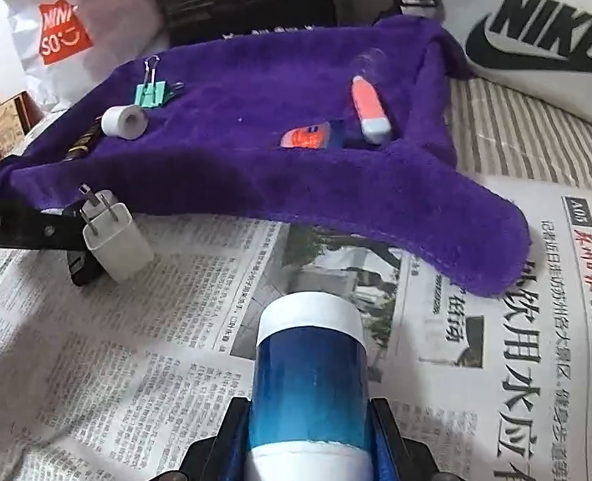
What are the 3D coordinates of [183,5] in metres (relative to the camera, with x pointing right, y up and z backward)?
(-0.132, 0.287, -0.383)

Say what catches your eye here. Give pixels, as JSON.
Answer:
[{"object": "Nike bag", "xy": [581, 12]}]

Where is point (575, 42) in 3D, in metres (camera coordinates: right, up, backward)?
(0.183, 0.147, -0.184)

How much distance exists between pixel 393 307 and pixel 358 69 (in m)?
0.218

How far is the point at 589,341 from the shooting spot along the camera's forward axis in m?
0.112

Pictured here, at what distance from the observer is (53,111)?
0.468 meters

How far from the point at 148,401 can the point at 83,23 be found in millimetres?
425

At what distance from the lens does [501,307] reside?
0.437ft

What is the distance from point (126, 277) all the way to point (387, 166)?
138mm

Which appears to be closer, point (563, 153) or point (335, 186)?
point (335, 186)

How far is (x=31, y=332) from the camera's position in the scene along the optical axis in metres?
0.176

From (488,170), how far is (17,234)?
0.767 ft

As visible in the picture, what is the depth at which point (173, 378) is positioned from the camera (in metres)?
0.141

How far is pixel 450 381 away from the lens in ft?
0.389

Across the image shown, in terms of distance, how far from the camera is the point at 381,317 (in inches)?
5.63

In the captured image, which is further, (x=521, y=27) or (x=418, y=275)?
(x=521, y=27)

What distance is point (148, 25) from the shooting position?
0.406 m

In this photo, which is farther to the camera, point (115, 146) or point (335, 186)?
point (115, 146)
